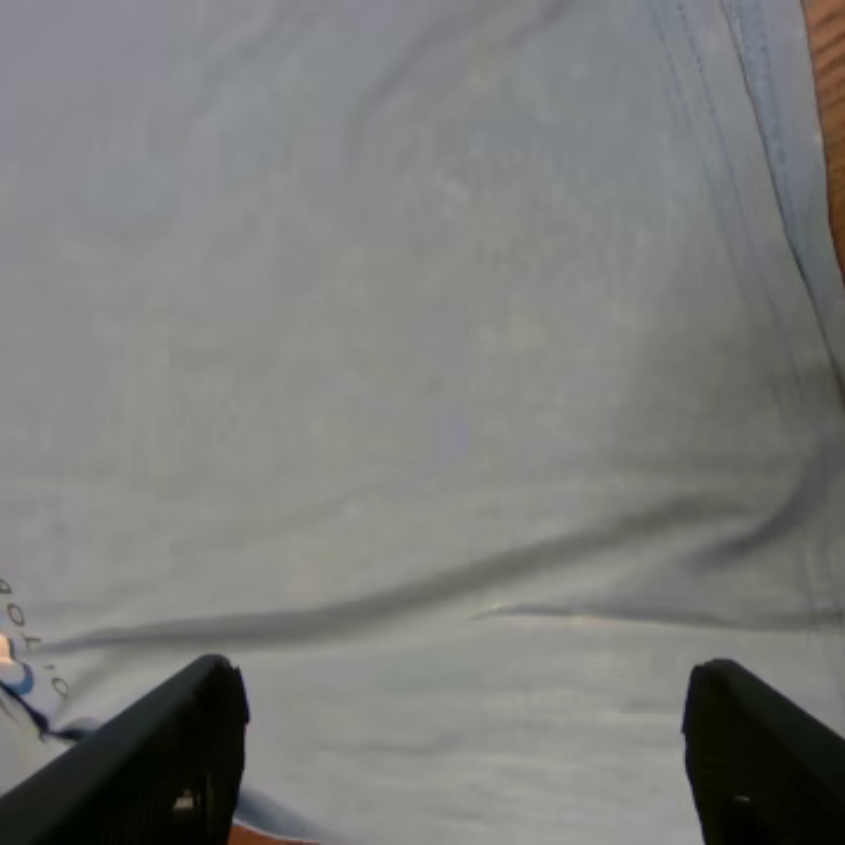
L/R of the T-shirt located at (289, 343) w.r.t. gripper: left
